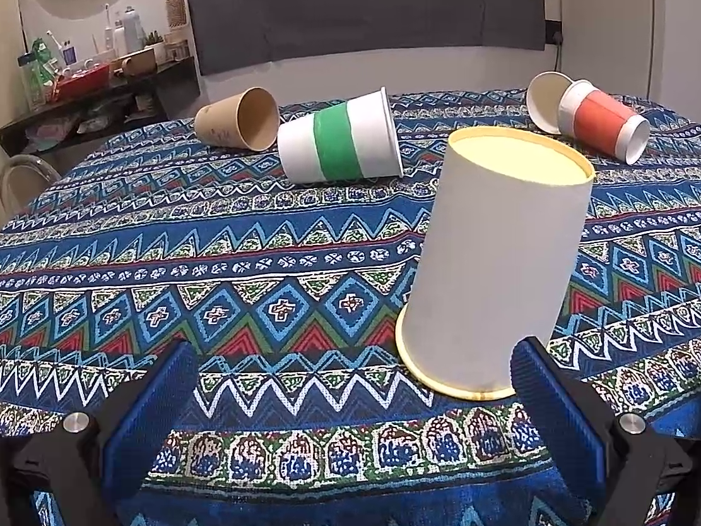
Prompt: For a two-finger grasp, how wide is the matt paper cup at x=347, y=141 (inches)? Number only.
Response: 2.3

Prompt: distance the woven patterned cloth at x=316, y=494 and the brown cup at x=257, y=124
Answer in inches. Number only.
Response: 15.8

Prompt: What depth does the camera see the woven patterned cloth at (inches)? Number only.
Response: 4.5

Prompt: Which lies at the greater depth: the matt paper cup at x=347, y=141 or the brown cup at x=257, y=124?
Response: brown cup

